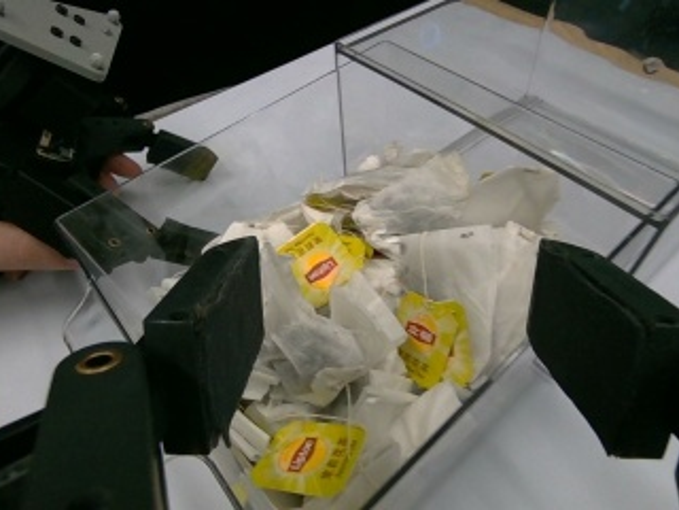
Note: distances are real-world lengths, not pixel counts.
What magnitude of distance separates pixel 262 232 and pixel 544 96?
26.4 cm

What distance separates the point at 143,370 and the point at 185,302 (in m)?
0.012

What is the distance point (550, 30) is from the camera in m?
0.313

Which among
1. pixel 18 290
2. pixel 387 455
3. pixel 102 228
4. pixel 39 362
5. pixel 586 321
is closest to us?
pixel 586 321

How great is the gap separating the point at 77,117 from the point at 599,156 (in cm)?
22.2

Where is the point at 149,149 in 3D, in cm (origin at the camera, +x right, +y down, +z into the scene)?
(-12.5, -6.9, 30.9)

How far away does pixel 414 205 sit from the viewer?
0.678 feet

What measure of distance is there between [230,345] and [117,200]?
0.130 m

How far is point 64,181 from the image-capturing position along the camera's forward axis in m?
0.228

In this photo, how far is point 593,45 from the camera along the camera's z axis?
0.297 metres

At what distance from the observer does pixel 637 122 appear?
11.96 inches

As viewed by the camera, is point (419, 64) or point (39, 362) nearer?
point (419, 64)

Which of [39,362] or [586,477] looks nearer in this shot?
[586,477]

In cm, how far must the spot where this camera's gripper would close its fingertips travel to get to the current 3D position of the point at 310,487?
6.9

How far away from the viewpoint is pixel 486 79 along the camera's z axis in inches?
12.43

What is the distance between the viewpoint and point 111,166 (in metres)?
0.289

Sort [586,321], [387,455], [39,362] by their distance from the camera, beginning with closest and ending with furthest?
[586,321] → [387,455] → [39,362]

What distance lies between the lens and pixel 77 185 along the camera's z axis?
0.229 m

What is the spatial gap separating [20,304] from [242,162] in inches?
6.47

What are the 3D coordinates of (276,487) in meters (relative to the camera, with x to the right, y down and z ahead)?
(-0.018, 0.069, 0.136)

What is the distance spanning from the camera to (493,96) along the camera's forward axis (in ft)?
0.597

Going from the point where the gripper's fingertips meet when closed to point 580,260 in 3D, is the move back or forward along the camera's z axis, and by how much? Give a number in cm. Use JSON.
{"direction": "back", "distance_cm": 2.7}

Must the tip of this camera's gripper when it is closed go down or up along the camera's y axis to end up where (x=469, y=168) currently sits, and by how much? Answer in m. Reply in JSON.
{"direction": "up", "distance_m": 0.044}

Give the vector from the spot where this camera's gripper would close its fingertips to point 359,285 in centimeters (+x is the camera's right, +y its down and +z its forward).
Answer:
(-0.5, 0.6, 6.8)

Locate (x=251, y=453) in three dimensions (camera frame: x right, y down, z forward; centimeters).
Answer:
(-2.8, 6.4, 15.0)

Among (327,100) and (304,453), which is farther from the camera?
(327,100)

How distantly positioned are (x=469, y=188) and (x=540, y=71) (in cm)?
19.4
